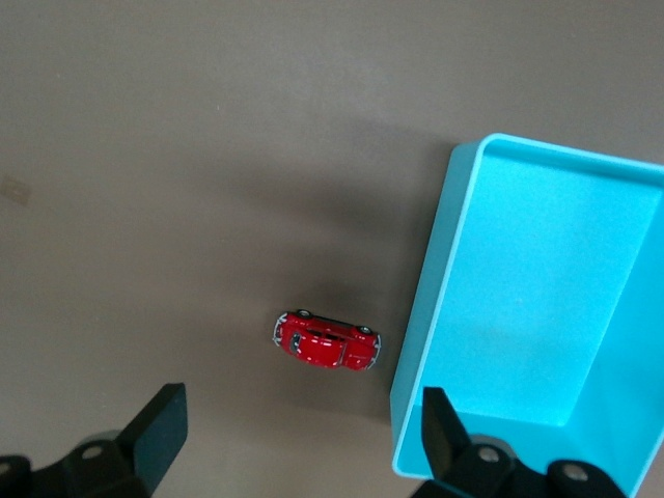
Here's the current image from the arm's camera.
Q1. Give the depth of the spot at pixel (x=527, y=169) relative to the camera. Answer in cm.
A1. 40.0 cm

Q2. How far does the spot at pixel (x=78, y=413) sit from the spot at pixel (x=527, y=169) (cm)?
A2. 58.0 cm

Q3. The spot at pixel (x=634, y=477) is it farther from camera than the spot at pixel (x=78, y=413)?
A3. no

Q4. Is the spot at pixel (x=326, y=380) nearer to the camera than the spot at pixel (x=394, y=172), or the other way round?
A4. the spot at pixel (x=394, y=172)

Q5. How far does the spot at pixel (x=388, y=363) lie from the point of view of this shot (cm)?
A5. 46.2 cm

Q6. Along the viewing direction, how far away is the spot at pixel (x=379, y=74) (cm)?
A6. 37.7 cm

Q7. I want to know how far the spot at pixel (x=379, y=74) is from the spot at pixel (x=394, y=172). Answer in cm.
A7. 9.4 cm

Q8. Let me check the distance from the spot at pixel (x=326, y=380) to the spot at pixel (x=388, y=363). Answer in cm.
A8. 7.5 cm

